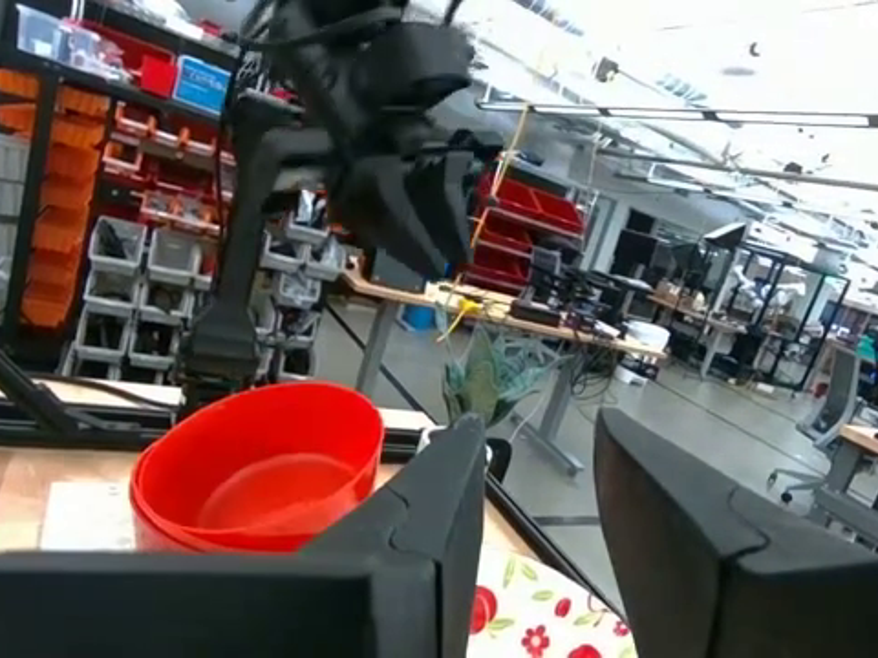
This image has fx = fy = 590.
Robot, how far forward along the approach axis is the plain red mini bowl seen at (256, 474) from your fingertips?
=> 19.8 cm
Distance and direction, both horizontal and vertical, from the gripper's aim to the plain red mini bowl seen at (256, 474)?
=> Left: 14.0 cm, down: 14.5 cm
